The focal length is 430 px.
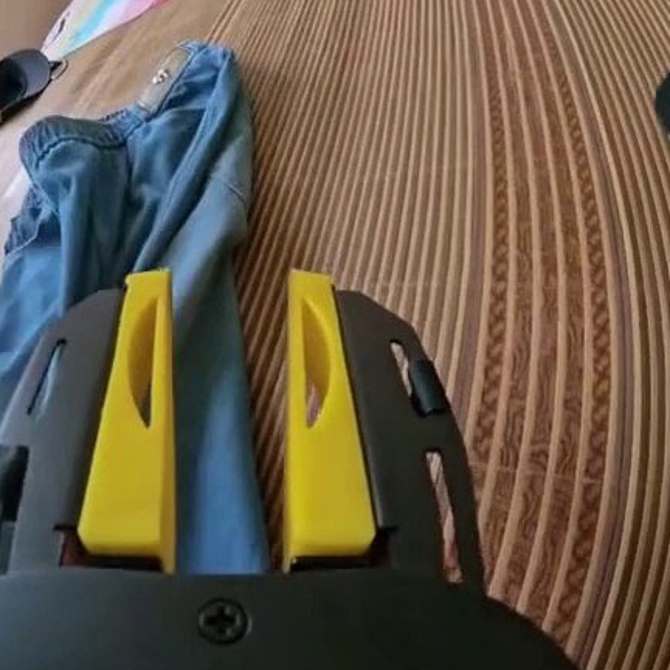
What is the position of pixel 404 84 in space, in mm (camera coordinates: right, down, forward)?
(60, -183, 295)

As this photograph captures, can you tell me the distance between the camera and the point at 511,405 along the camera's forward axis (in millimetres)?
190

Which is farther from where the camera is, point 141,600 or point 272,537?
point 272,537

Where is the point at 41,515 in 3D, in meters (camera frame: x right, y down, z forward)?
(-0.044, 0.030, 0.055)

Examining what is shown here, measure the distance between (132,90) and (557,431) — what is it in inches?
22.46

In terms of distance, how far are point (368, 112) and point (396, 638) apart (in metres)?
0.316

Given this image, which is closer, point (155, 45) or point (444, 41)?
point (444, 41)

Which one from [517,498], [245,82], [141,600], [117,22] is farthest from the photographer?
[117,22]

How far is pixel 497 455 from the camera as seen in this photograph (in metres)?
0.183

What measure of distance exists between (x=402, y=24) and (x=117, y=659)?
1.443 ft

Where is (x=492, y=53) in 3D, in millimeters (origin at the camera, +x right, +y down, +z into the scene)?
(129, -201, 279)

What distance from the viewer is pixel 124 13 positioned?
0.660 meters

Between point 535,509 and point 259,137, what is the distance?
12.27 inches

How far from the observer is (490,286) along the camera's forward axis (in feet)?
0.706

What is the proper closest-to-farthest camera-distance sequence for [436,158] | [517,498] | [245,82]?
[517,498] → [436,158] → [245,82]

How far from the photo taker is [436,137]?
0.870 ft

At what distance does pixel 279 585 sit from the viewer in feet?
0.170

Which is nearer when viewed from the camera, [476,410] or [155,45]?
[476,410]

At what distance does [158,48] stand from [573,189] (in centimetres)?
55.7

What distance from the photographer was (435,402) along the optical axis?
3.47 inches

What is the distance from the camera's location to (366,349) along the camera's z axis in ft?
0.316

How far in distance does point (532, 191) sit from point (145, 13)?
76.2 centimetres

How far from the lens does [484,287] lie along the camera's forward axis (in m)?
0.216
